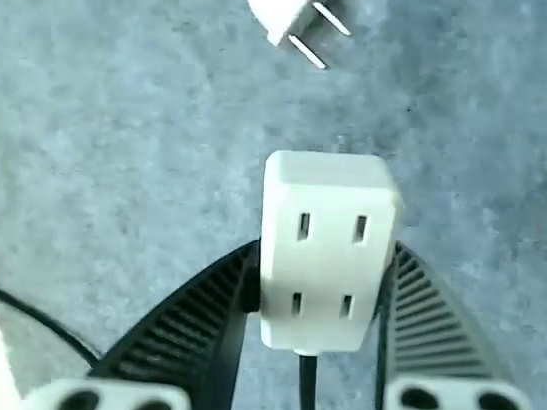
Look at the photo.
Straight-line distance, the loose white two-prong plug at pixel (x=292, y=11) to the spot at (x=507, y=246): 0.11 m.
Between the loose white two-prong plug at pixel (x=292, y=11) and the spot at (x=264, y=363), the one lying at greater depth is the spot at (x=264, y=363).
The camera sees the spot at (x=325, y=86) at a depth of 0.16 m.
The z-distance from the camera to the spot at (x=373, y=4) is 0.14 m.
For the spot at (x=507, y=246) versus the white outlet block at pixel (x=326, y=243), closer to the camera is the white outlet block at pixel (x=326, y=243).
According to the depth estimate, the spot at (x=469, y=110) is 0.15 m from the camera.
